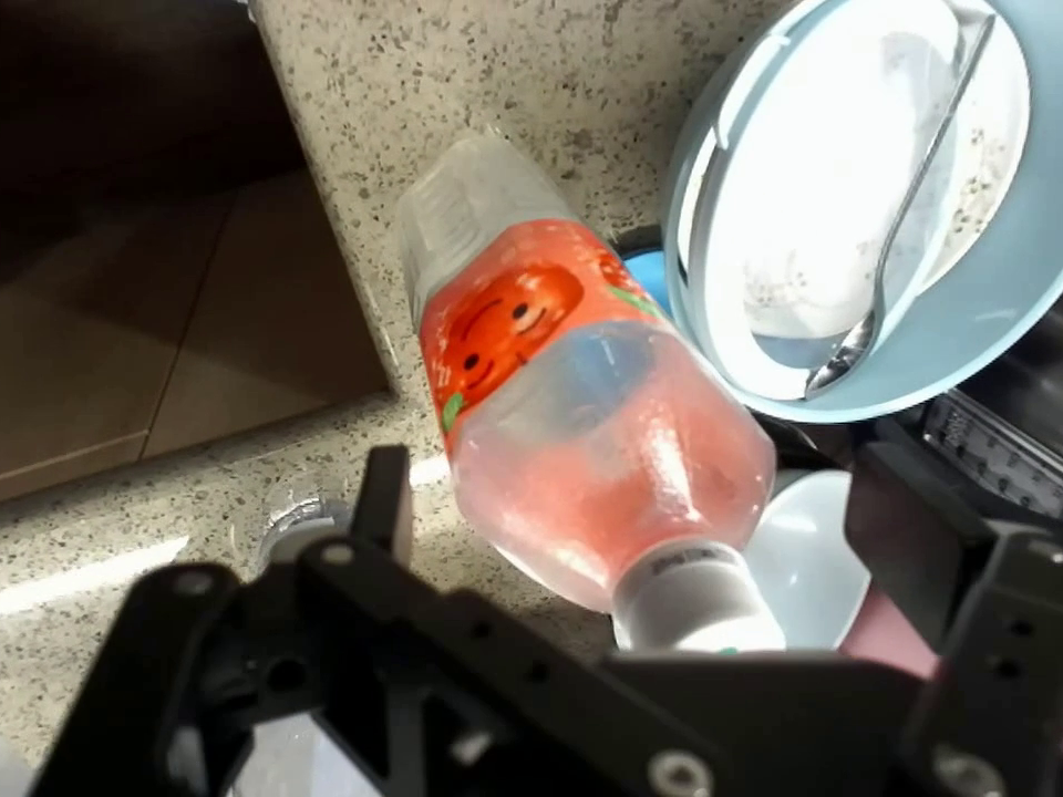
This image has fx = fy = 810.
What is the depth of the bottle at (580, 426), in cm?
21.4
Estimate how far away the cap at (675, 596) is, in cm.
17.9
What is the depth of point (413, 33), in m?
0.381
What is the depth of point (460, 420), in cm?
22.2
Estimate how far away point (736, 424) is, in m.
0.208
